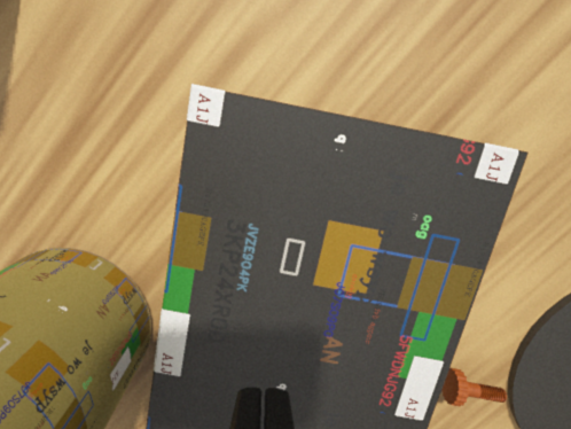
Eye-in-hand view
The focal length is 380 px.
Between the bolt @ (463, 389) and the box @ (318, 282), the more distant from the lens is the bolt.
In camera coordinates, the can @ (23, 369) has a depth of 4 inches.
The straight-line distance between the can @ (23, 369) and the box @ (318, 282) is 3 inches.
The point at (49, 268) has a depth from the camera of 5 inches.
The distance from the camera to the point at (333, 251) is 5 inches.
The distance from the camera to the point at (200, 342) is 6 inches.
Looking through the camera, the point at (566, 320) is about 6 inches away.
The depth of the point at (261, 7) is 5 inches.
